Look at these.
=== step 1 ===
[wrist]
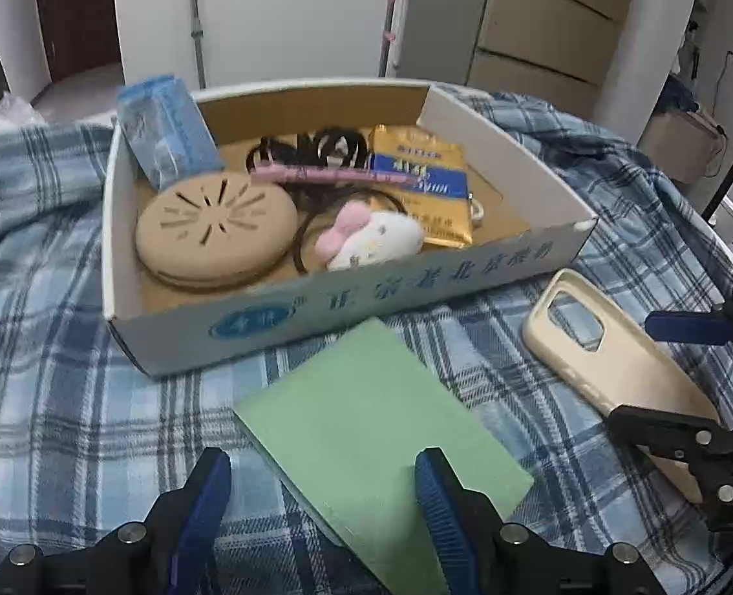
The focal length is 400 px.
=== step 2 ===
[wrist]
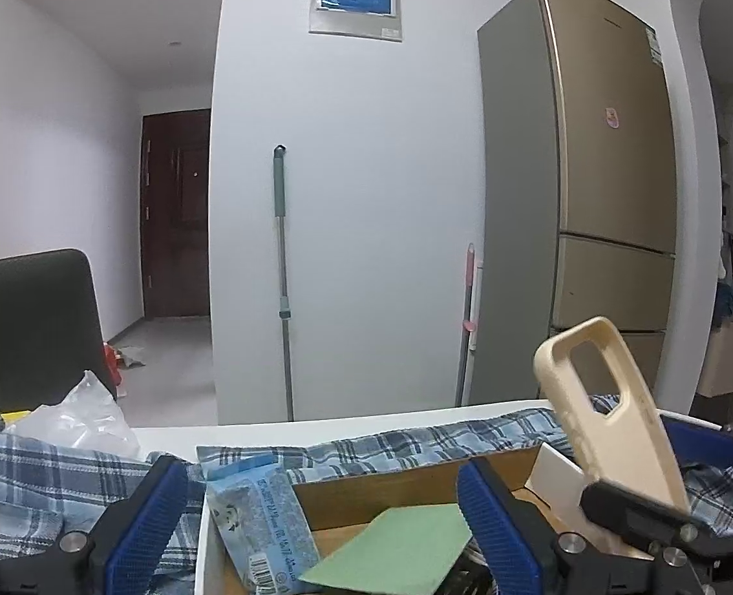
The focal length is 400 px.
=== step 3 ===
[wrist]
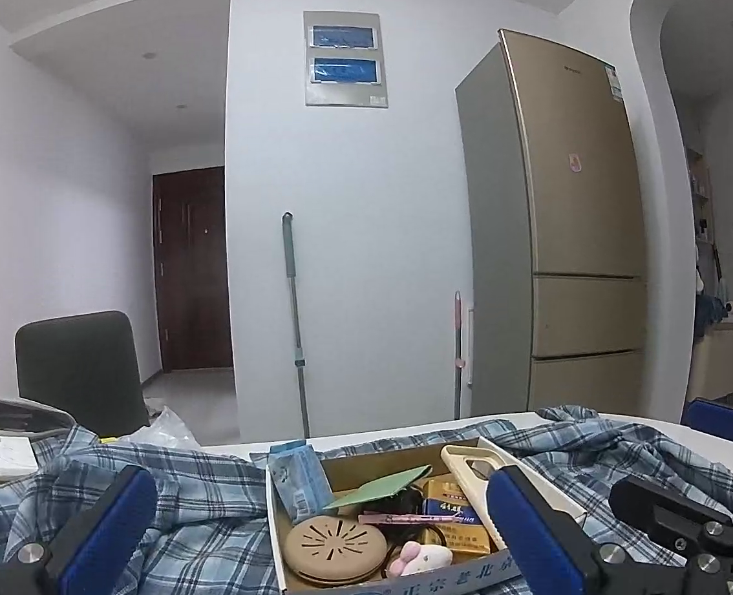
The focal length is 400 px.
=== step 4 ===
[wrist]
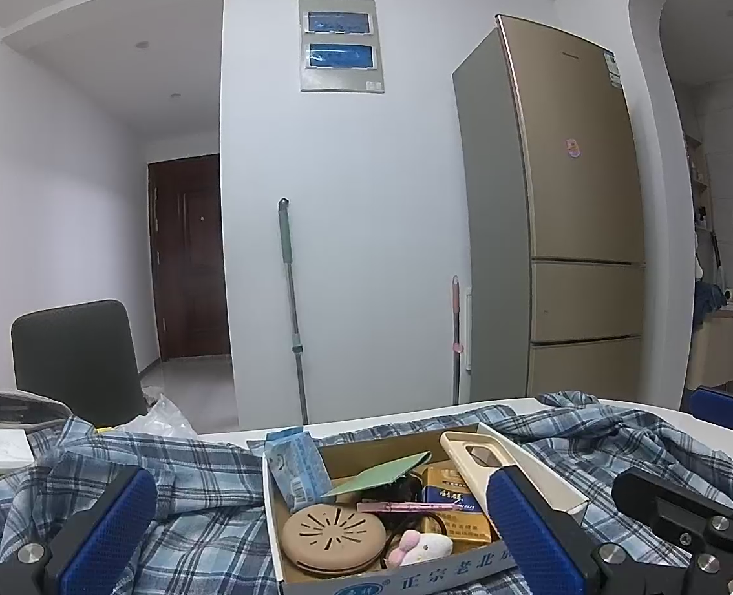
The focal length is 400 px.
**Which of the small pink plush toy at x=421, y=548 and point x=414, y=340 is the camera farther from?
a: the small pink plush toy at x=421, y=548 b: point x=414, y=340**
b: point x=414, y=340

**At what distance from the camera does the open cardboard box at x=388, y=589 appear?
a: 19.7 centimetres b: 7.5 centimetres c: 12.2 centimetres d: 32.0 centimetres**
a: 19.7 centimetres

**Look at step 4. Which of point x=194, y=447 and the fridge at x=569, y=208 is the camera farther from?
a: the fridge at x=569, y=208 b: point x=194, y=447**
a: the fridge at x=569, y=208

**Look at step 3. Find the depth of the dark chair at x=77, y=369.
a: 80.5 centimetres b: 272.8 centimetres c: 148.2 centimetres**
a: 80.5 centimetres

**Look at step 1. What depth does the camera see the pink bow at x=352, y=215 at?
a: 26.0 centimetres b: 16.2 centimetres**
b: 16.2 centimetres

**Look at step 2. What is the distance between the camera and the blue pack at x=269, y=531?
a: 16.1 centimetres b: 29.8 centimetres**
a: 16.1 centimetres

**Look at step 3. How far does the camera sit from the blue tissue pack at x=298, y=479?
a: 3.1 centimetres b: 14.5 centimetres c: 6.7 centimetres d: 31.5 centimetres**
d: 31.5 centimetres

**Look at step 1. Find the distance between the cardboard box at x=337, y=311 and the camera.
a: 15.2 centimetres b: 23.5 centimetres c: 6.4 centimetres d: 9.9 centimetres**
a: 15.2 centimetres

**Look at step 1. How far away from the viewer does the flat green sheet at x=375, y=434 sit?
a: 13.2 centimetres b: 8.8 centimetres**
a: 13.2 centimetres

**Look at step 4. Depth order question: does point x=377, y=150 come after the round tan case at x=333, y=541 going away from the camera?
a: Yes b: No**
a: Yes

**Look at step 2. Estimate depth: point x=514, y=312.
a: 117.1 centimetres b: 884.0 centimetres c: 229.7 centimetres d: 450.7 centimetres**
a: 117.1 centimetres

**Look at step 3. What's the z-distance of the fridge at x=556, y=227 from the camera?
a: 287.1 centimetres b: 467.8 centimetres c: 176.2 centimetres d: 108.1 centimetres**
d: 108.1 centimetres

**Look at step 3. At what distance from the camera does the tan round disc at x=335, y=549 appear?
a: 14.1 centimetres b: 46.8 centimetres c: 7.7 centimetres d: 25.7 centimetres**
d: 25.7 centimetres

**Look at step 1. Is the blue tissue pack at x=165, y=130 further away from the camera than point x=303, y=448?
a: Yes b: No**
a: Yes

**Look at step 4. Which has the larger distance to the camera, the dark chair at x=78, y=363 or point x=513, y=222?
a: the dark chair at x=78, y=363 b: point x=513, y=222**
b: point x=513, y=222

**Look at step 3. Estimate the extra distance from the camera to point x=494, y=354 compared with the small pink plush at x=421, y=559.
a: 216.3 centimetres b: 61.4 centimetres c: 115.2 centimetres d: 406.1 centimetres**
c: 115.2 centimetres

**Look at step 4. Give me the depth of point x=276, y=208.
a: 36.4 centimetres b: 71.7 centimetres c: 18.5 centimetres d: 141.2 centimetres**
d: 141.2 centimetres

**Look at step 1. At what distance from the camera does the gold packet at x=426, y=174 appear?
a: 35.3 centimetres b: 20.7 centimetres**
b: 20.7 centimetres

